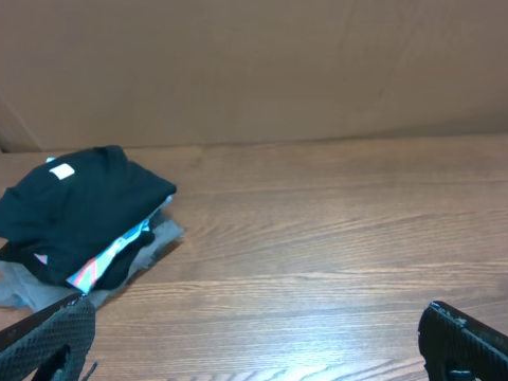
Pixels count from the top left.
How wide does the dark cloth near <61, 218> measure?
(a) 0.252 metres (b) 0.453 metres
a
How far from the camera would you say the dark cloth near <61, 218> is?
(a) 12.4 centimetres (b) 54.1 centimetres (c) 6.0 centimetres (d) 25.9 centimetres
b
